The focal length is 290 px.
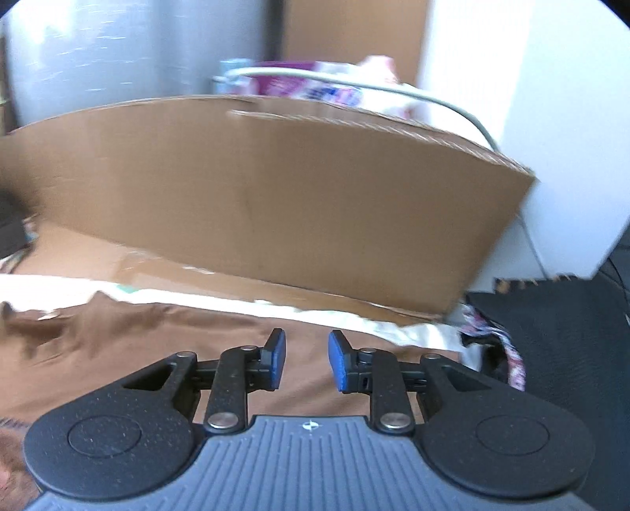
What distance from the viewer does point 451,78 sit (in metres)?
0.297

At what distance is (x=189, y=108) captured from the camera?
0.199m

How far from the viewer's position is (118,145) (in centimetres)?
25.6

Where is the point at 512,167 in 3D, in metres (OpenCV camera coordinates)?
(0.127, -0.058, 0.143)

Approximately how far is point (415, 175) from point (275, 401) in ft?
0.645

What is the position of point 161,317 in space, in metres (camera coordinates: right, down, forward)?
(-0.145, 0.055, 0.262)

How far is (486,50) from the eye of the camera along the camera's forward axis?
193mm

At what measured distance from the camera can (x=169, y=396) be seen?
0.063 meters

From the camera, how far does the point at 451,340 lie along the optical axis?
0.874 ft

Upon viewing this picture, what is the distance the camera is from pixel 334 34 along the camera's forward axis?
0.378m

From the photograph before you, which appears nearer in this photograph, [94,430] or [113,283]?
[94,430]

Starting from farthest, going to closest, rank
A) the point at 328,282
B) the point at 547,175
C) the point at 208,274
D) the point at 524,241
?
the point at 208,274 → the point at 328,282 → the point at 524,241 → the point at 547,175

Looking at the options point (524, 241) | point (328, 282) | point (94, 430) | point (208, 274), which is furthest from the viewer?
point (208, 274)

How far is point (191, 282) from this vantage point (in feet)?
1.105

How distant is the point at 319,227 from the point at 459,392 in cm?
19.3

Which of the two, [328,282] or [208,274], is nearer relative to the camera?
[328,282]

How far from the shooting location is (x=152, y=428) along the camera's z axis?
0.050 meters

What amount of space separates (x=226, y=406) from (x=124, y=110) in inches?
11.64

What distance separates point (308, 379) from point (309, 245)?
11.8 centimetres

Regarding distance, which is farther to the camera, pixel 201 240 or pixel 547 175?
pixel 201 240

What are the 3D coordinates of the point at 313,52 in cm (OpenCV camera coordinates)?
(0.7, -35.3, 40.7)

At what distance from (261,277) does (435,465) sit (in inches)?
11.92

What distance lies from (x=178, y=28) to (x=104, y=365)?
377 millimetres
